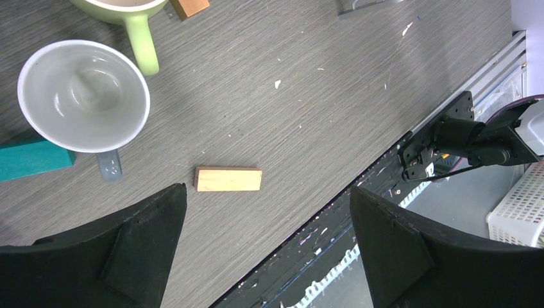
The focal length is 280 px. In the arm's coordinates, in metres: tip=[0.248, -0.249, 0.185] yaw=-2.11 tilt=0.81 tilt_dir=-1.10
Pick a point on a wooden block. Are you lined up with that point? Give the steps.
Wooden block: pixel (216, 179)
Where the gripper would land if it went straight down: (192, 143)
Gap right in the picture ≈ 0.021 m
Gap up in the picture ≈ -0.040 m
Picture right, in the arm's axes = (cos(yaw), sin(yaw)) = (cos(-2.11), sin(-2.11)) = (-0.513, -0.858)
Picture up, in the arm's axes = (-sin(yaw), cos(yaw)) = (0.858, -0.513)
Move = gap right * picture right + gap up * picture up = 0.021 * (-0.513, -0.858) + (-0.040) * (0.858, -0.513) = (-0.045, 0.003) m
Goal = tip + move = (0.248, -0.249) + (-0.045, 0.003) = (0.203, -0.246) m
Distance to move = sqrt((-0.045)^2 + 0.003^2) = 0.045 m
Lined up (within 0.02 m)? 0.045 >= 0.02, so no
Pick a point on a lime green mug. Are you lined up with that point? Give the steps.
Lime green mug: pixel (127, 13)
Where the gripper would land if it went straight down: (192, 143)
Gap right in the picture ≈ -0.055 m
Gap up in the picture ≈ 0.096 m
Picture right, in the arm's axes = (cos(yaw), sin(yaw)) = (cos(-2.11), sin(-2.11)) = (-0.513, -0.858)
Picture up, in the arm's axes = (-sin(yaw), cos(yaw)) = (0.858, -0.513)
Move = gap right * picture right + gap up * picture up = -0.055 * (-0.513, -0.858) + 0.096 * (0.858, -0.513) = (0.111, -0.002) m
Goal = tip + move = (0.248, -0.249) + (0.111, -0.002) = (0.359, -0.251) m
Distance to move = sqrt(0.111^2 + (-0.002)^2) = 0.111 m
Lined up (within 0.02 m)? 0.111 >= 0.02, so no
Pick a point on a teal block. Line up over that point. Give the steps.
Teal block: pixel (33, 157)
Where the gripper would land if it went straight down: (192, 143)
Gap right in the picture ≈ -0.128 m
Gap up in the picture ≈ 0.004 m
Picture right, in the arm's axes = (cos(yaw), sin(yaw)) = (cos(-2.11), sin(-2.11)) = (-0.513, -0.858)
Picture up, in the arm's axes = (-sin(yaw), cos(yaw)) = (0.858, -0.513)
Move = gap right * picture right + gap up * picture up = -0.128 * (-0.513, -0.858) + 0.004 * (0.858, -0.513) = (0.069, 0.108) m
Goal = tip + move = (0.248, -0.249) + (0.069, 0.108) = (0.317, -0.141) m
Distance to move = sqrt(0.069^2 + 0.108^2) = 0.128 m
Lined up before the move (within 0.02 m)? 0.128 >= 0.02, so no
